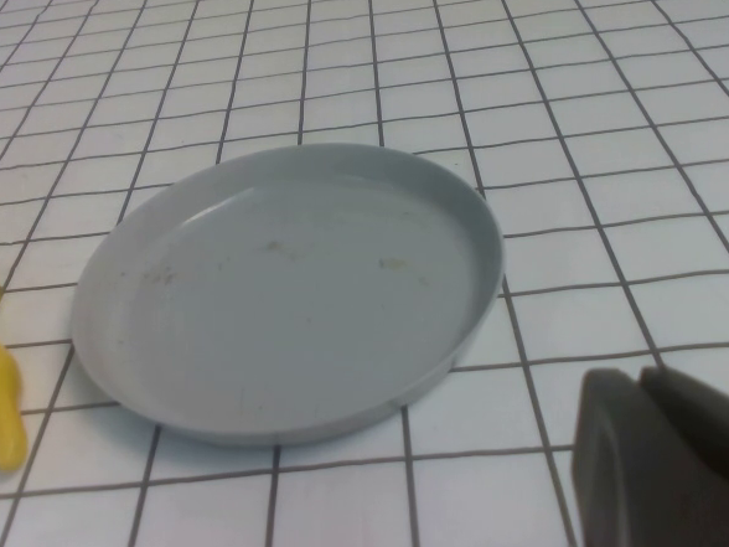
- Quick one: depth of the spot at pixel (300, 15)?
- About 65.1 cm
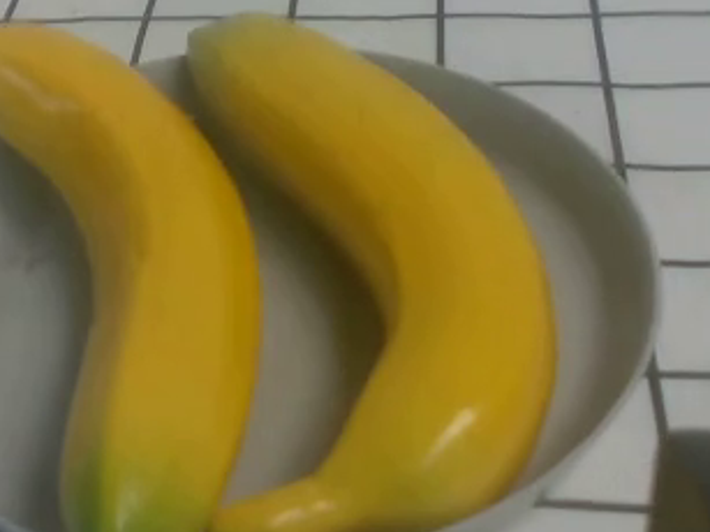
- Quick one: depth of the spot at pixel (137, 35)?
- About 49.9 cm
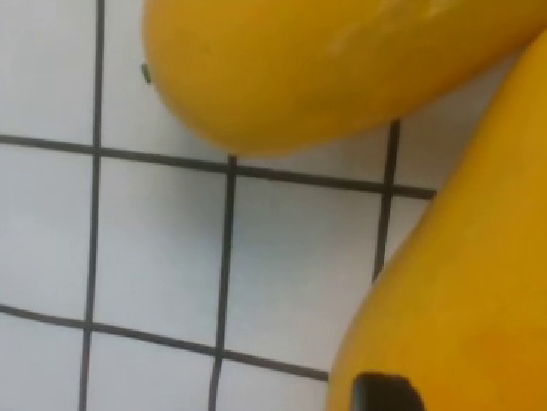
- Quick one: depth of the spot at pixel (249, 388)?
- About 24.2 cm
